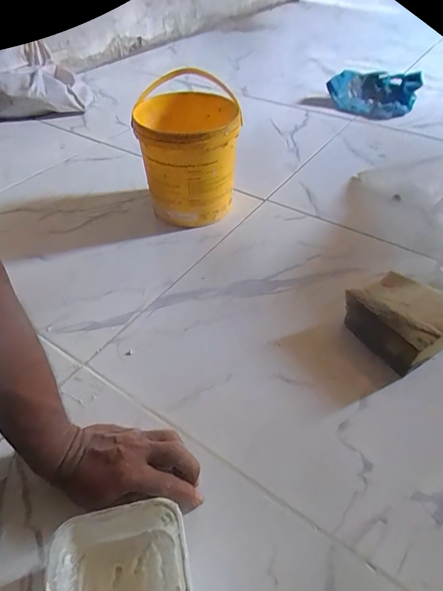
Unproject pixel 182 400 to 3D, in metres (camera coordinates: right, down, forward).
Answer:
(-0.051, 0.136, 0.490)

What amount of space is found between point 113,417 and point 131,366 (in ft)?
0.24

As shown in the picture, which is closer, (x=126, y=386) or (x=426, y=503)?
(x=426, y=503)

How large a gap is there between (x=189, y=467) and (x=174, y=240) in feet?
1.35

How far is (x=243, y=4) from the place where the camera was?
1.79 m

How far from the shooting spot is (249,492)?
16.12 inches

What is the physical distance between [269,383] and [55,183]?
813mm

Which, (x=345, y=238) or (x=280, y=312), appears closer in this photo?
(x=280, y=312)

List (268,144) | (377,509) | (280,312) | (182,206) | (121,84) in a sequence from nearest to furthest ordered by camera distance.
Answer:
1. (377,509)
2. (280,312)
3. (182,206)
4. (268,144)
5. (121,84)

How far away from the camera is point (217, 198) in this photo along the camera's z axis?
0.71 meters

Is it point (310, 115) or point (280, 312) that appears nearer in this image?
point (280, 312)

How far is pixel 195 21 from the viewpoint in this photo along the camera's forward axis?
1.66 meters

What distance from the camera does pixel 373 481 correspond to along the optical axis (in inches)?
16.43

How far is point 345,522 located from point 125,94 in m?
1.60

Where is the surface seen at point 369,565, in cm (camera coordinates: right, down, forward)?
(14.2, 26.0, 36.4)

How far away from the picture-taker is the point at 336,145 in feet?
3.23

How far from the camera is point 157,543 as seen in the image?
14.80 inches

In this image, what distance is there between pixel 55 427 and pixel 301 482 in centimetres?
26.8

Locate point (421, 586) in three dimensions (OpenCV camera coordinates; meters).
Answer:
(0.188, 0.273, 0.354)

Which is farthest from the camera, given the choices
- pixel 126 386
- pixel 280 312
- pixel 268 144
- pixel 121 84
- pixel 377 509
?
pixel 121 84

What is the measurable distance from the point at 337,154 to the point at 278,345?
654 millimetres

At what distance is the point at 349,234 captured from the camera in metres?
0.74

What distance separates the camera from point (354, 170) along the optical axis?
91.7 cm
